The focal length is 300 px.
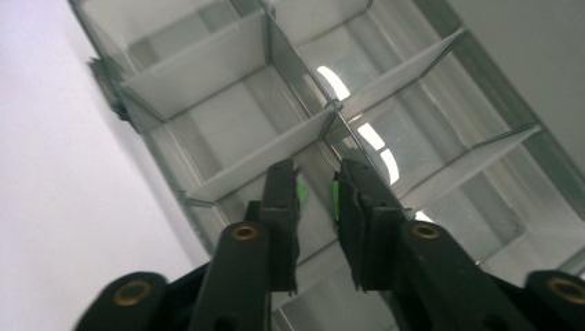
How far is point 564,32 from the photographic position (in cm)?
16.6

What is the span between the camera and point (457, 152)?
15.4 cm

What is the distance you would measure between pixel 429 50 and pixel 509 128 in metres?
0.050

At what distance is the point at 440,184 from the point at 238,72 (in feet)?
0.348

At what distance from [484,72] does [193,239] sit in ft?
0.484

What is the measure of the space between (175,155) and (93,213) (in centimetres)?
4.7

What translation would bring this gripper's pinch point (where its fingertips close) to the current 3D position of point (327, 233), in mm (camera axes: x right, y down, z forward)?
(8, 27, 33)

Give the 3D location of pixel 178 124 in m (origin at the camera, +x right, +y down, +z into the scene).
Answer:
(-0.057, -0.020, 0.150)

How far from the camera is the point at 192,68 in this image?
12.4 cm

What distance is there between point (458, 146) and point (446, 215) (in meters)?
0.037

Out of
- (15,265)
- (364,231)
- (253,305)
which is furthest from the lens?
(15,265)

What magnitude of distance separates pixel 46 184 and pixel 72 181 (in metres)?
0.012

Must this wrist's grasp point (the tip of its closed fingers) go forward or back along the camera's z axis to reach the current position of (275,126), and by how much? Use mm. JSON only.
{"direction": "forward", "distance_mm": 40}

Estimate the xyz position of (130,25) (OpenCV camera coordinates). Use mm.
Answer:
(-87, -75, 160)

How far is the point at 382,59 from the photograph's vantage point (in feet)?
0.529

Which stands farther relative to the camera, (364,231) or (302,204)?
(302,204)

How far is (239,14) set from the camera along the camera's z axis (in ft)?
0.526

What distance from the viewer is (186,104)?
0.147 meters

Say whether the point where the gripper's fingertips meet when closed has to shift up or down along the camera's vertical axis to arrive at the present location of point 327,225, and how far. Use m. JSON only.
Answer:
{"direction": "down", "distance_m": 0.023}

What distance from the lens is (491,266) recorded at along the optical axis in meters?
0.146

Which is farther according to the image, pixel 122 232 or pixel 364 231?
pixel 122 232

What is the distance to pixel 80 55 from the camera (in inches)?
6.14

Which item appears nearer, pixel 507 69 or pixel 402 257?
pixel 402 257

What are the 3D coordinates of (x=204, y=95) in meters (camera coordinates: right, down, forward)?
(-0.043, -0.035, 0.150)

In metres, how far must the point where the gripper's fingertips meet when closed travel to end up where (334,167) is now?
0.040

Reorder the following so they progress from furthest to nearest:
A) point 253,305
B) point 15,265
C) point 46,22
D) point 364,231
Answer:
point 46,22
point 15,265
point 364,231
point 253,305

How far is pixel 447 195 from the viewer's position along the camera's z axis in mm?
151
